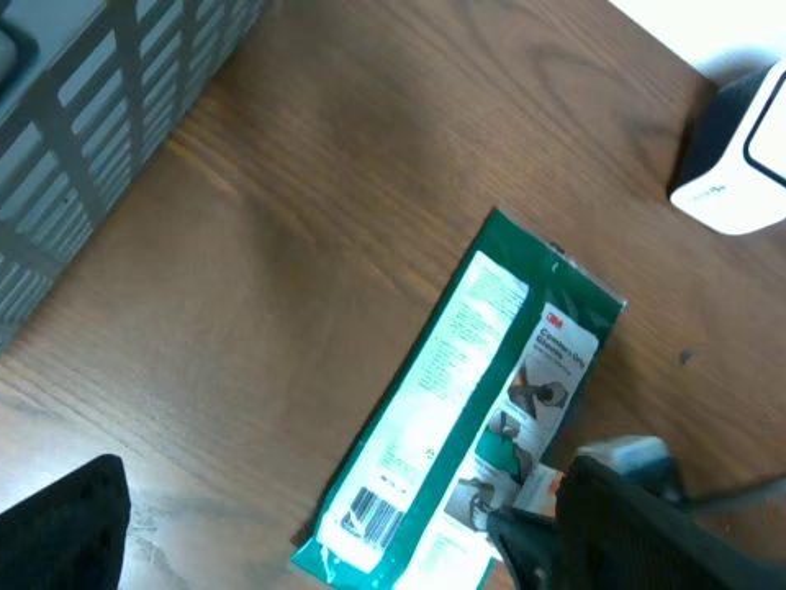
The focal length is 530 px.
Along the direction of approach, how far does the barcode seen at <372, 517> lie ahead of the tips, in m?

0.187 meters

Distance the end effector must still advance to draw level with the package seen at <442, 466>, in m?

0.215 meters

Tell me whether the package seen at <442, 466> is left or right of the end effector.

Right

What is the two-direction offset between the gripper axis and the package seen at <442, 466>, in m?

Right by 0.069 meters and down by 0.202 meters

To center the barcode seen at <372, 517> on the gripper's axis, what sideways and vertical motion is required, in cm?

Right by 1.8 centimeters and down by 22.0 centimeters

